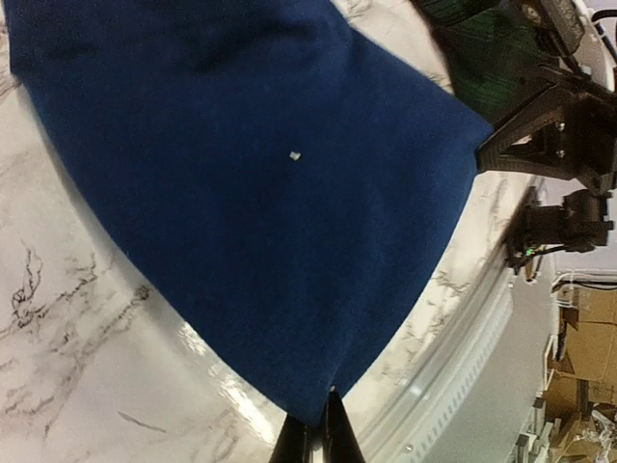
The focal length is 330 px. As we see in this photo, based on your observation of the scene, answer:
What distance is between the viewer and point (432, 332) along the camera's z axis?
0.28m

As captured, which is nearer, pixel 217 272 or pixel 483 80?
pixel 217 272

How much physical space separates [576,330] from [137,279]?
2490 millimetres

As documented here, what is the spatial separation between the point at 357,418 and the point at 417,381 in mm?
77

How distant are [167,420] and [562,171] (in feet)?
0.95

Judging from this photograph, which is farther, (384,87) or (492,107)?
(492,107)

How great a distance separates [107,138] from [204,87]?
5.5cm

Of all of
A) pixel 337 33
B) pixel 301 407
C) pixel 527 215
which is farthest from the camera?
pixel 527 215

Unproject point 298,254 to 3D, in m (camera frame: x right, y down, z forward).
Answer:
(-0.007, 0.007, 0.149)

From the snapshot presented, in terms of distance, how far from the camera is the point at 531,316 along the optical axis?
49.7cm

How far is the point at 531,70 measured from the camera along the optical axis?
0.18 meters

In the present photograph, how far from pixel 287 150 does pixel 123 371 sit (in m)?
0.14

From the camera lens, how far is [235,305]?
134mm

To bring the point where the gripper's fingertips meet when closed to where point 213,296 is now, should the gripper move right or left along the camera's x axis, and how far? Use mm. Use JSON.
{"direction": "left", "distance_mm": 45}

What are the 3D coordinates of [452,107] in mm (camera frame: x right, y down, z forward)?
(92, -87, 193)

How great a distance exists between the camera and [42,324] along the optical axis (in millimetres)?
108

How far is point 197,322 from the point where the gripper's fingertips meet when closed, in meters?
0.07

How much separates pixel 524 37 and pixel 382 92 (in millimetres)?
220

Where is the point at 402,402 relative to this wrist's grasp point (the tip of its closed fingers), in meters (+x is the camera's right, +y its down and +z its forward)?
(0.076, 0.092, 0.162)

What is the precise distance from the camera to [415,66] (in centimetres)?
28.1

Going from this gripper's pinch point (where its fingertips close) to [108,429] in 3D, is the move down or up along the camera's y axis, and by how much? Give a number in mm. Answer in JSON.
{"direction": "down", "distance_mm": 43}

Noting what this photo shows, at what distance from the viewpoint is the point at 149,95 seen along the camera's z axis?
0.13 m

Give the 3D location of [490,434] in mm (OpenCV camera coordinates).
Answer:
(279, 312, 400)

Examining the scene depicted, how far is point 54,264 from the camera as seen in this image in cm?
11.4

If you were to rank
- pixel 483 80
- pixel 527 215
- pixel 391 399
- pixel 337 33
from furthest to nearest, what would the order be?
pixel 527 215 → pixel 483 80 → pixel 391 399 → pixel 337 33

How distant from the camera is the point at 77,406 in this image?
114 millimetres

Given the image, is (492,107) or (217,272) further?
(492,107)
